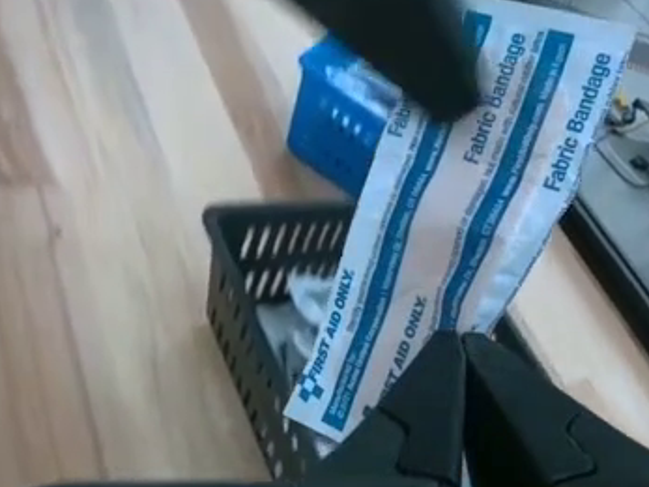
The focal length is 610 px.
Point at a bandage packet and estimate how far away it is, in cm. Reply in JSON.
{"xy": [470, 184], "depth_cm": 11.6}
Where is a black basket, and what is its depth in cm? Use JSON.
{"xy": [275, 240], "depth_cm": 23.3}
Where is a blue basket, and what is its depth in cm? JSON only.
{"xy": [346, 100], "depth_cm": 29.6}
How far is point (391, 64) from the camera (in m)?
0.10
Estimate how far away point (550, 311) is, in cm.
36.3
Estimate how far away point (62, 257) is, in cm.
22.6
